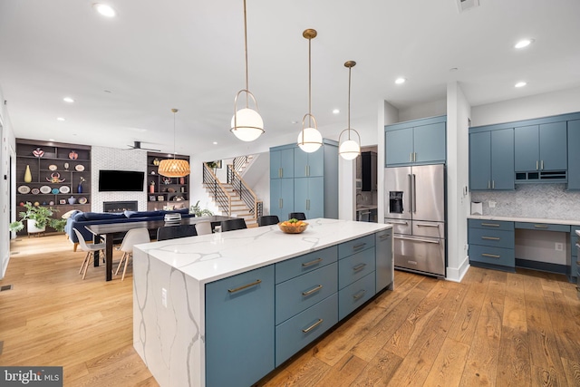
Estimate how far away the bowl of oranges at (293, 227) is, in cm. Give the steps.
Edge pixels: (278, 225), (308, 224)
True size ~ 30.1 cm
Size in the image = sqrt((308 - 278)**2 + (225 - 224)**2) = 30 px
Focal length ~ 260 px
Distance = focal length * true size / size in the image = 260 * 30.1 / 30 = 260.9 cm
